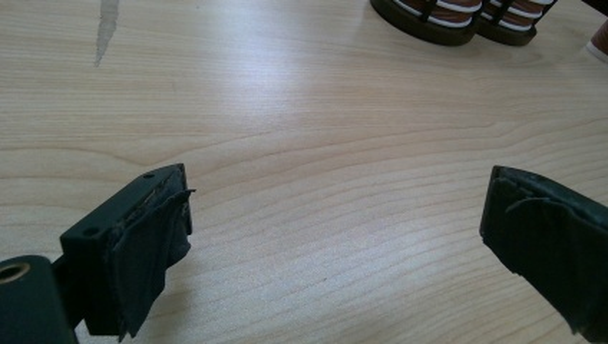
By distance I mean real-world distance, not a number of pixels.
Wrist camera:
Prompt: Estimate the distance that separates the point at column 253, row 231 and the point at column 526, row 264.
Response: 8.8 cm.

Prompt: Which is nearer to the camera, would you say: the point at column 557, row 99 or the point at column 526, row 264?
Response: The point at column 526, row 264.

Prompt: Depth estimate for the point at column 168, row 48, please.
Response: 17.9 cm.

Prompt: depth check: the point at column 425, row 22 beyond the point at column 253, row 231? Answer yes or no.
Response: Yes.

